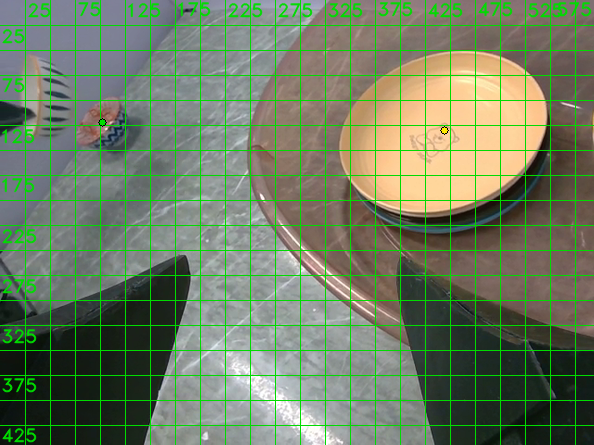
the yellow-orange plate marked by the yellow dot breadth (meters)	0.195
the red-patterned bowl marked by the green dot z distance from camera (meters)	0.717
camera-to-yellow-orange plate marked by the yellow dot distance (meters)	0.387
